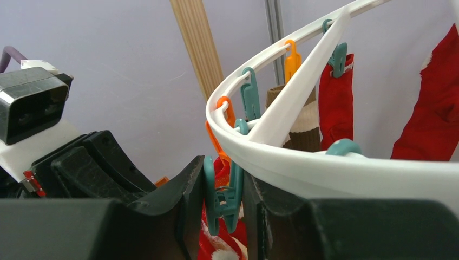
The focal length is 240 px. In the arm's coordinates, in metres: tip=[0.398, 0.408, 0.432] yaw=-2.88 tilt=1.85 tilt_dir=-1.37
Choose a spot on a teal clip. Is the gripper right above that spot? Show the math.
Teal clip: at (223, 197)
Spot straight below the gripper: (221, 161)
Offset right in the image ≈ 0.000 m
Offset up in the image ≈ -0.027 m
Image right, in the arm's axes = (cos(yaw), sin(yaw)) = (cos(-2.88), sin(-2.88)) = (-0.966, -0.259)
Image up, in the arm's axes = (-sin(yaw), cos(yaw)) = (0.259, -0.966)
Move = offset right × image right + offset up × image up = 0.000 × (-0.966, -0.259) + (-0.027) × (0.259, -0.966) = (-0.007, 0.026) m
New position = tip + move = (0.398, 0.408) + (-0.007, 0.026) = (0.391, 0.434) m
Distance to move = √((-0.007)² + 0.026²) = 0.027 m
Lined up (within 0.02 m)? 0.027 ≥ 0.02, so no
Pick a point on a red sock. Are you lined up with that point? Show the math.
Red sock: at (335, 88)
Spot straight below the gripper: (221, 161)
Offset right in the image ≈ 0.102 m
Offset up in the image ≈ 0.082 m
Image right, in the arm's axes = (cos(yaw), sin(yaw)) = (cos(-2.88), sin(-2.88)) = (-0.966, -0.259)
Image up, in the arm's axes = (-sin(yaw), cos(yaw)) = (0.259, -0.966)
Move = offset right × image right + offset up × image up = 0.102 × (-0.966, -0.259) + 0.082 × (0.259, -0.966) = (-0.077, -0.106) m
New position = tip + move = (0.398, 0.408) + (-0.077, -0.106) = (0.321, 0.302) m
Distance to move = √((-0.077)² + (-0.106)²) = 0.131 m
Lined up (within 0.02 m)? 0.131 ≥ 0.02, so no
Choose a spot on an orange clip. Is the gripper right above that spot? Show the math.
Orange clip: at (223, 98)
Spot straight below the gripper: (221, 161)
Offset right in the image ≈ 0.006 m
Offset up in the image ≈ 0.040 m
Image right, in the arm's axes = (cos(yaw), sin(yaw)) = (cos(-2.88), sin(-2.88)) = (-0.966, -0.259)
Image up, in the arm's axes = (-sin(yaw), cos(yaw)) = (0.259, -0.966)
Move = offset right × image right + offset up × image up = 0.006 × (-0.966, -0.259) + 0.040 × (0.259, -0.966) = (0.005, -0.040) m
New position = tip + move = (0.398, 0.408) + (0.005, -0.040) = (0.403, 0.368) m
Distance to move = √(0.005² + (-0.040)²) = 0.040 m
Lined up (within 0.02 m)? 0.040 ≥ 0.02, so no
